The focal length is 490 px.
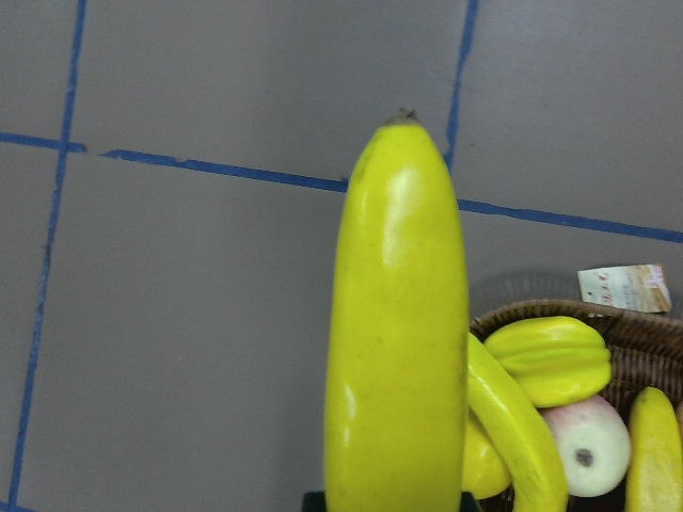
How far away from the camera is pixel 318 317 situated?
0.483 m

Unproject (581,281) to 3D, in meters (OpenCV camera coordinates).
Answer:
(0.215, 0.024, 0.445)

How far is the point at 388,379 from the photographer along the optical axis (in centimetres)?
12.0

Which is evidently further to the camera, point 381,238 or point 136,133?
point 136,133

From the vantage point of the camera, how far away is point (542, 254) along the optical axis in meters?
0.452

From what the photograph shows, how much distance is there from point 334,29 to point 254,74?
0.090m

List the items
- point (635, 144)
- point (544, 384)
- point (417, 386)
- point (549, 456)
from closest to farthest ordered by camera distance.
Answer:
1. point (417, 386)
2. point (549, 456)
3. point (544, 384)
4. point (635, 144)

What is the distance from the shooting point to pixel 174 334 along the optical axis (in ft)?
1.652

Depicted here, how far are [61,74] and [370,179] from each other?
52.3 cm

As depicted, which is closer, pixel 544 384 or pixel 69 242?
pixel 544 384

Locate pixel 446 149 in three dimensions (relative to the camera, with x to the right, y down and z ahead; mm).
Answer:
(97, -98, 463)

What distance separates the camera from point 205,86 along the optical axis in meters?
0.497

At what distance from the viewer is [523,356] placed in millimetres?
386

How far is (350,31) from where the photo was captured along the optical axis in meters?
0.476

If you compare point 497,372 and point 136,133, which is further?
point 136,133

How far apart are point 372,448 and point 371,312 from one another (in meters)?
0.033

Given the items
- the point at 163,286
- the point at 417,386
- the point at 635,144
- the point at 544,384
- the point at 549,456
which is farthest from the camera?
the point at 163,286

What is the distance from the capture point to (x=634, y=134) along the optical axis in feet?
1.445

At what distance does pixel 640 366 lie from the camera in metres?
0.432

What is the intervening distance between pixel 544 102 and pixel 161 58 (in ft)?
1.241

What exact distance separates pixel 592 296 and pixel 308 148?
295 mm

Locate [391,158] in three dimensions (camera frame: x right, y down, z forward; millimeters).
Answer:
(13, -25, 130)

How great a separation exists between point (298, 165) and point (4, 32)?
0.358 metres
